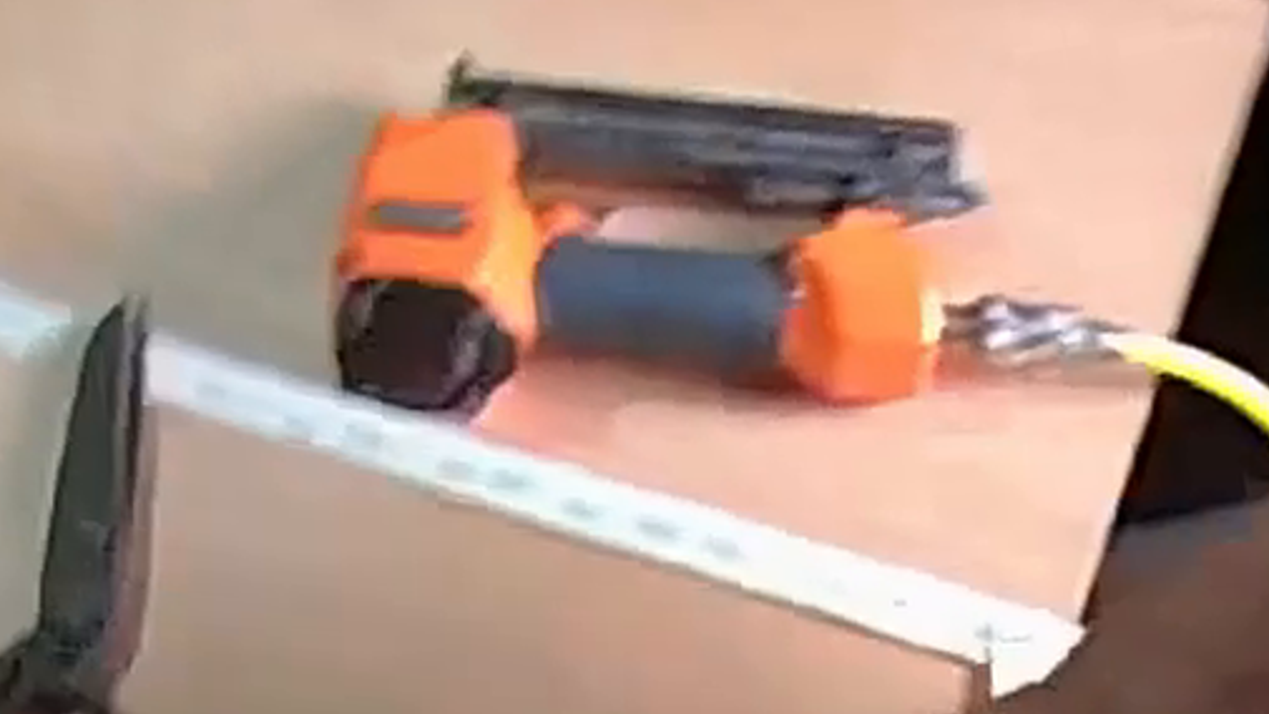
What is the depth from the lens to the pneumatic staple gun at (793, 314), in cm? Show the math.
Edges: (330, 324), (1104, 324)
Physical size parallel to the image plane ≈ 26.7 cm
Size in pixels = 1104 - 330 = 774 px
Focal length ≈ 1940 px
Distance = focal length × physical size / size in pixels = 1940 × 26.7 / 774 = 66.9 cm
